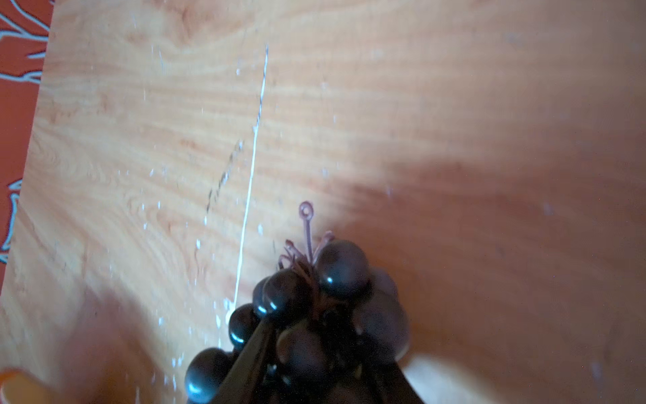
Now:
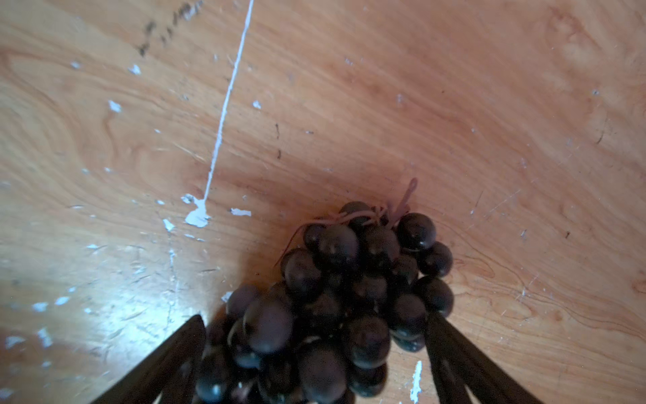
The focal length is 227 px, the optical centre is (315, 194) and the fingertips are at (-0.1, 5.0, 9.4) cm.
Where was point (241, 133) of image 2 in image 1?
[251, 251]
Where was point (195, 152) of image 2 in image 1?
[228, 267]
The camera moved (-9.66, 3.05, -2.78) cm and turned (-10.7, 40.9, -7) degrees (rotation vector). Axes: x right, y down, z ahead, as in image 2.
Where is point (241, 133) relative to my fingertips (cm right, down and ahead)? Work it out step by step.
Same point in image 1: (251, 251)
Lens distortion: small
Corrected for the turn = (251, 251) rotated by (10.7, -40.9, 7) degrees = (-31, 202)
Disparity in x = -31 - 241 = -272 px
Pixels from centre = -31 - 315 = -346 px
Depth = (focal length * move right - pixels from centre * move ahead) / disparity = (227 * (-9.66) - (-346) * (-2.78)) / (-272) = (-2192.82 - 961.88) / (-272) = -3154.7 / (-272) = 11.6 cm
Right of the camera: about -3.8 cm
Down from the camera: about -2.9 cm
Offset = (right, down, depth) - fingertips = (-3.8, -2.9, 11.6) - (-0.1, 5.0, 9.4) = (-3.7, -7.9, 2.2) cm
If I closed now, would that point be between the fingertips? no
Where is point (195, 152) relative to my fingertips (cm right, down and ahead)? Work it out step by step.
Same point in image 1: (228, 267)
Lens distortion: small
Corrected for the turn = (228, 267) rotated by (10.7, -40.9, 7) degrees = (-107, 230)
Disparity in x = -107 - 195 = -302 px
Pixels from centre = -107 - 315 = -422 px
Depth = (focal length * move right - pixels from centre * move ahead) / disparity = (227 * (-9.66) - (-422) * (-2.78)) / (-302) = (-2192.82 - 1173.16) / (-302) = -3365.98 / (-302) = 11.1 cm
Right of the camera = (x - centre x) * depth / focal length = (195 - 315) * 11.1 / 227 = -5.9 cm
Down from the camera = (y - centre y) * depth / focal length = (152 - 194) * 11.1 / 227 = -2.1 cm
Offset = (right, down, depth) - fingertips = (-5.9, -2.1, 11.1) - (-0.1, 5.0, 9.4) = (-5.8, -7.1, 1.7) cm
If I closed now, would that point be between the fingertips? no
